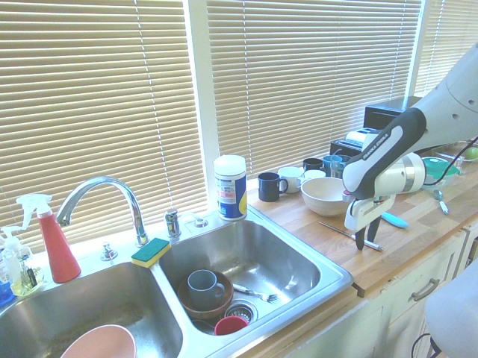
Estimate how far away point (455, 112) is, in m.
0.46
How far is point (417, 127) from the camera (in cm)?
49.2
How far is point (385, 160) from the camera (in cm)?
56.0
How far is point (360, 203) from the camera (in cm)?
76.2
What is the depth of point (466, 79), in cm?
42.4
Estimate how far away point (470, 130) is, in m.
0.46
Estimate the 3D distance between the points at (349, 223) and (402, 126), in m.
0.33
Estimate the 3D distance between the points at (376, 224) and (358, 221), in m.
0.14
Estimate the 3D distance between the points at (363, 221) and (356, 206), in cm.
5.7
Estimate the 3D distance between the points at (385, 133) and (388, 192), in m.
0.16
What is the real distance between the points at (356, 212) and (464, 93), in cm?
38.1
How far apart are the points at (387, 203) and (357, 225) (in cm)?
15.0
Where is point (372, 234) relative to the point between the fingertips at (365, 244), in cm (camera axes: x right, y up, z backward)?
2.4, 2.7, -0.8
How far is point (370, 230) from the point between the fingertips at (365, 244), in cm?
4.6
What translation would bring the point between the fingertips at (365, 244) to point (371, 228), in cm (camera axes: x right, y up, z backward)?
1.9, 4.6, -0.4
